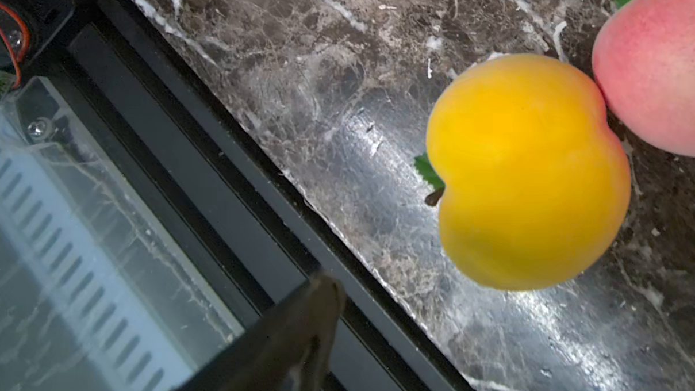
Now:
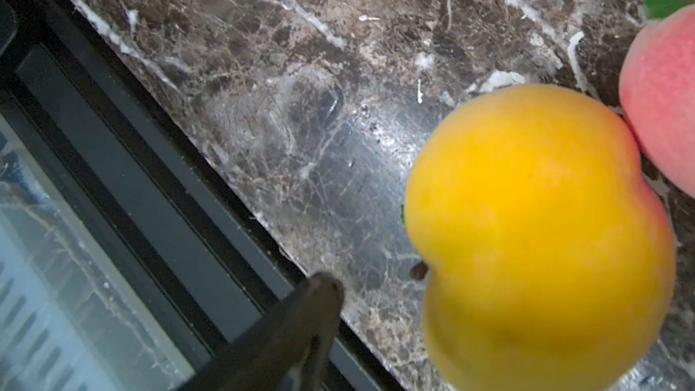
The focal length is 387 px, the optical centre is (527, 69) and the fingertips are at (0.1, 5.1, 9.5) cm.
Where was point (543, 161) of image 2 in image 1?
[534, 109]
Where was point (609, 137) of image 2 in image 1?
[583, 91]
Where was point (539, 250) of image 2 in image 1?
[529, 174]
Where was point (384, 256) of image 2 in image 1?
[395, 206]
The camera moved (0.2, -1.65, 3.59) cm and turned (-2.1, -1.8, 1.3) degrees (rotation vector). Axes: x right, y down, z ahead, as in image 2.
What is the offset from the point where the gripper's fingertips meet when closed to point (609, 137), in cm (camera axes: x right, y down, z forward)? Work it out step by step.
Same point in image 1: (583, 91)
Lens distortion: small
Without the rotation = (583, 91) rotated by (2.1, 1.8, -1.3) degrees = (596, 75)
Shift in y = 75 - 137 = -62 px
Pixels from centre = 75 - 69 = 6 px
Depth = (focal length * move down - pixels from centre * move ahead) / shift = (387 * (-1.65) - 6 * 3.59) / (-62) = (-638.55 - 21.54) / (-62) = -660.09 / (-62) = 10.6 cm
Right of the camera: about 2.2 cm
Down from the camera: about 1.7 cm
From the fingertips = (right, down, depth) - fingertips = (2.2, 1.7, 10.6) - (0.1, 5.1, 9.5) = (2.1, -3.4, 1.1) cm
Between the fingers? no
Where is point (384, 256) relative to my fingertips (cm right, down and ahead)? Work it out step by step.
Same point in image 1: (395, 206)
Lens distortion: small
Without the rotation = (395, 206) rotated by (2.1, 1.8, -1.3) degrees = (413, 192)
Shift in y = 192 - 256 = -64 px
Pixels from centre = 192 - 69 = 123 px
Depth = (focal length * move down - pixels from centre * move ahead) / shift = (387 * (-1.65) - 123 * 3.59) / (-64) = (-638.55 - 441.57) / (-64) = -1080.12 / (-64) = 16.9 cm
Right of the camera: about -6.3 cm
Down from the camera: about 7.7 cm
From the fingertips = (right, down, depth) - fingertips = (-6.3, 7.7, 16.9) - (0.1, 5.1, 9.5) = (-6.4, 2.6, 7.4) cm
Between the fingers? no
